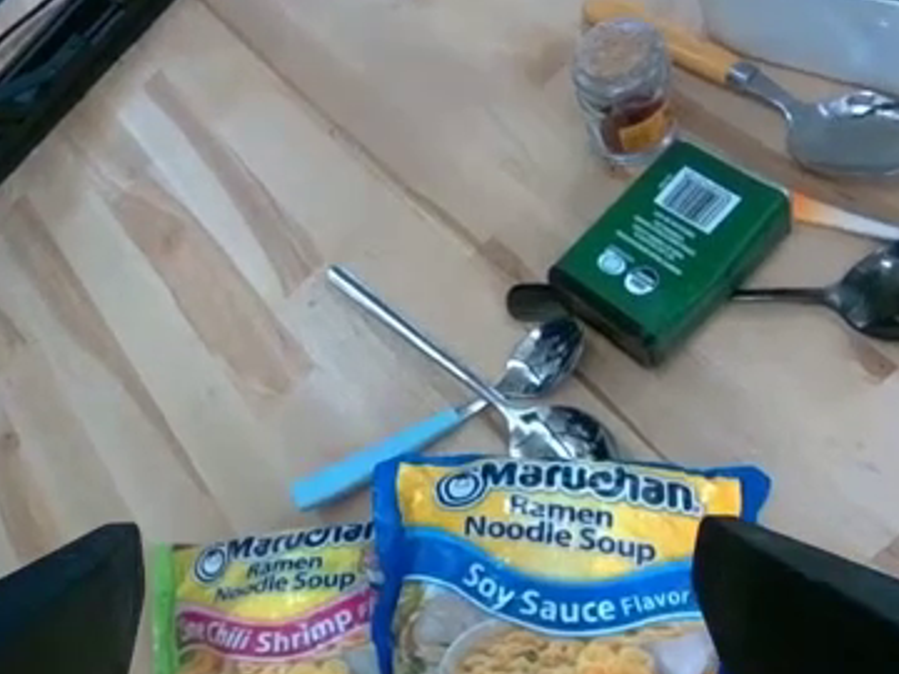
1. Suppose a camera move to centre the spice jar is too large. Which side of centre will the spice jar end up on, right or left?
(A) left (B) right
(A)
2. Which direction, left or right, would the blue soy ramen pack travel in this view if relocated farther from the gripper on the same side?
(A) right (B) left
(A)
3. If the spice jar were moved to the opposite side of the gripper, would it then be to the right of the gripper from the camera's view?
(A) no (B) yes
(A)
